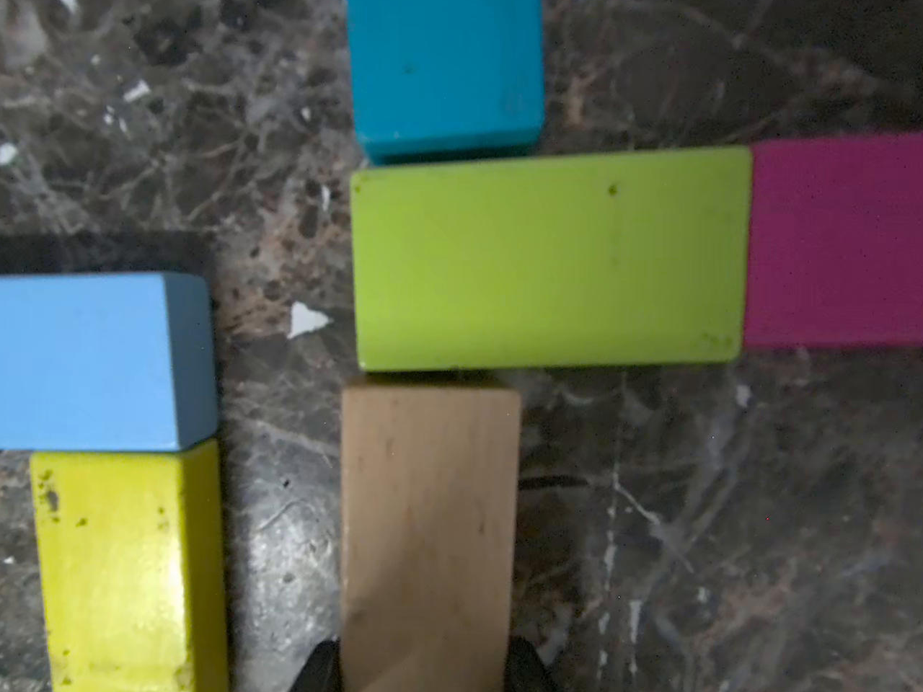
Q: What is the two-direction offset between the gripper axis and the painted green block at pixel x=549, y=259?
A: Right by 2.0cm / up by 7.0cm
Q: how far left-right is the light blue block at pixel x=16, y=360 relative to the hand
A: Left by 7.1cm
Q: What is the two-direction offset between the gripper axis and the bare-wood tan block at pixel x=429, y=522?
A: Right by 0.1cm / up by 3.2cm
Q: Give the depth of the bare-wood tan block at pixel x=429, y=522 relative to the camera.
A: 8.1cm
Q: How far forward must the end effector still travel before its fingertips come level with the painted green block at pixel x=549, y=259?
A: 1.3cm
